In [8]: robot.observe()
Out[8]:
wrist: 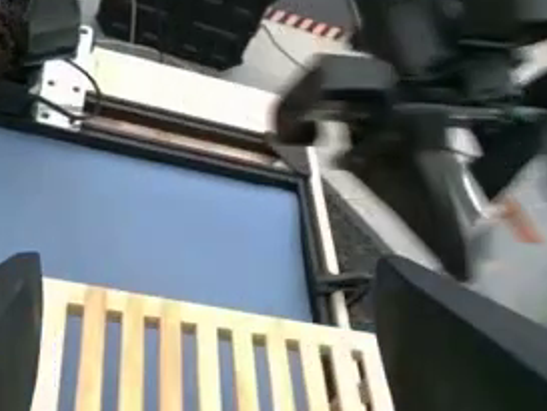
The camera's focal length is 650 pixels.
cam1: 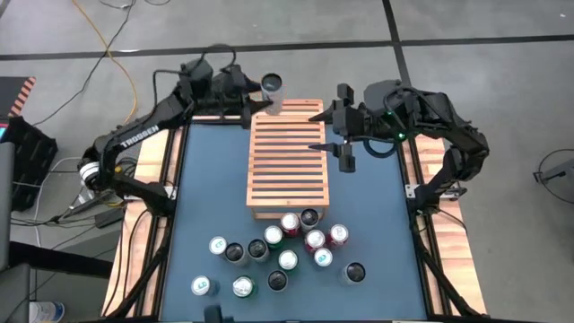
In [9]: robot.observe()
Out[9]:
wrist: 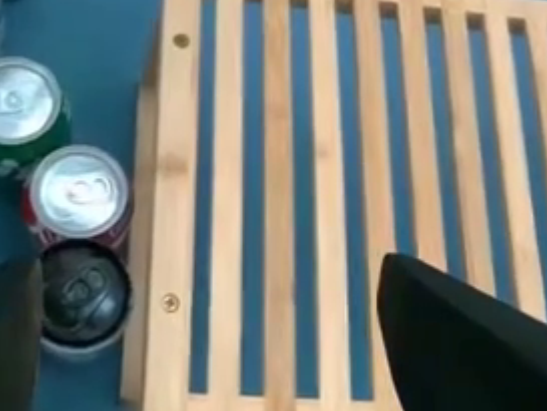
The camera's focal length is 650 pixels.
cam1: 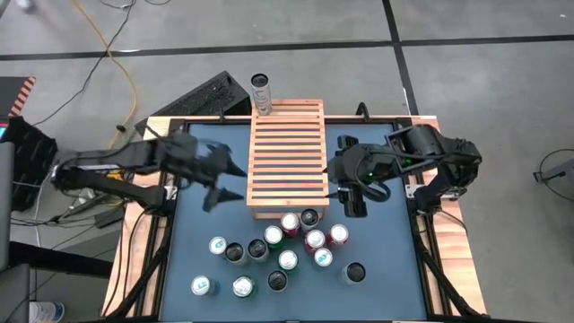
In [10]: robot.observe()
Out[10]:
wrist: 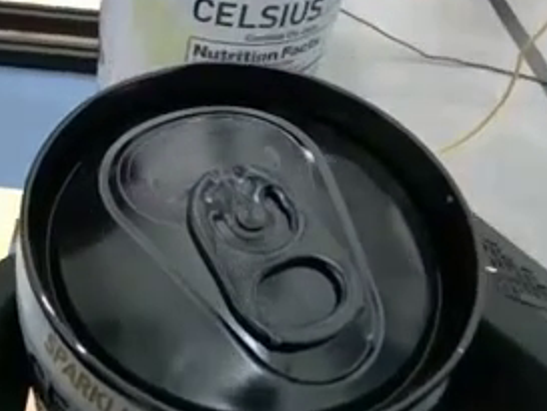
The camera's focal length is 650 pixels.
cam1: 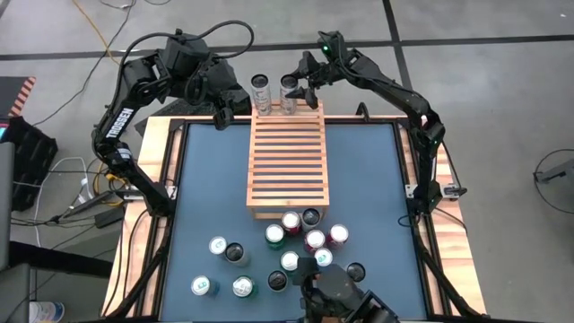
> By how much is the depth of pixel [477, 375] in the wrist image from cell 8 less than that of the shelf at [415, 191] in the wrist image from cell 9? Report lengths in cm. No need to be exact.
28
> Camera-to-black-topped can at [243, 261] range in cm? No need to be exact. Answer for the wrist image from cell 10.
8
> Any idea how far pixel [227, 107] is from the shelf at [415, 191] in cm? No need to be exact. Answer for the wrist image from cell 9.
11
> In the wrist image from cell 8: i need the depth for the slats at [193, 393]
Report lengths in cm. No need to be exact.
45
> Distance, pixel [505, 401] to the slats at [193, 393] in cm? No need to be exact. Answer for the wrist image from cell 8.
40
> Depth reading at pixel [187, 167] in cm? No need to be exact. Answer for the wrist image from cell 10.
9
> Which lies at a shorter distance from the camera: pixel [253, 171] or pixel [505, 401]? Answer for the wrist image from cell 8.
pixel [505, 401]
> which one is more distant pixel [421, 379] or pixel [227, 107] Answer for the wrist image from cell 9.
pixel [227, 107]
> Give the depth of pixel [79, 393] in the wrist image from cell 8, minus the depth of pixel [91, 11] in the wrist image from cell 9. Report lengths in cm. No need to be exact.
-12
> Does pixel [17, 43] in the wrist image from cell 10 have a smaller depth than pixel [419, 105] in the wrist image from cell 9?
nope
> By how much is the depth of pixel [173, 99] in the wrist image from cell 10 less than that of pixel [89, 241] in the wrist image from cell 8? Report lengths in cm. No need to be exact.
55
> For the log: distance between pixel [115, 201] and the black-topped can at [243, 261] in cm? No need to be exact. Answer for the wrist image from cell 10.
2
